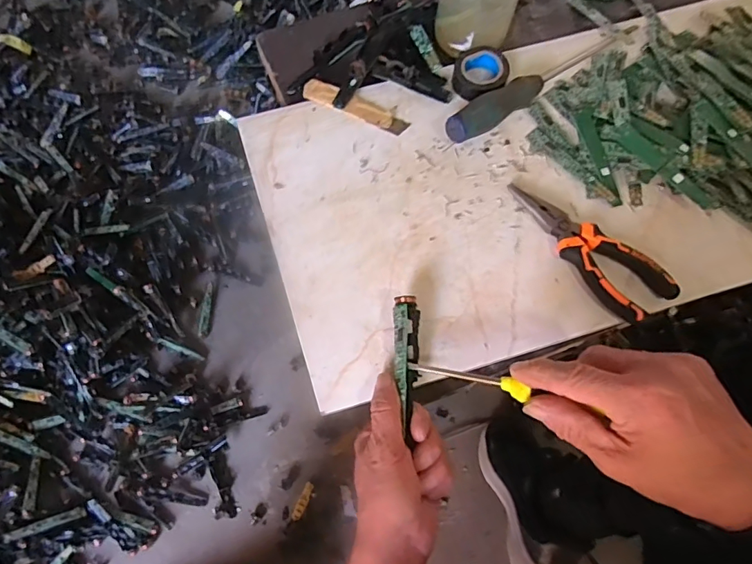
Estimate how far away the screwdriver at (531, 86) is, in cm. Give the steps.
Edges: (451, 142), (635, 25)
Physical size parallel to the image plane ≈ 21.0 cm
Size in pixels = √((635 − 451)² + (142 − 25)²) = 218 px
Focal length ≈ 480 px
Depth = focal length × physical size ÷ size in pixels = 480 × 21.0 ÷ 218 = 46.2 cm
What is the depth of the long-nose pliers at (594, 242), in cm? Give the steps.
Edges: (508, 188), (675, 299)
Physical size parallel to the image plane ≈ 17.3 cm
Size in pixels = √((675 − 508)² + (299 − 188)²) = 201 px
Depth = focal length × physical size ÷ size in pixels = 480 × 17.3 ÷ 201 = 41.3 cm
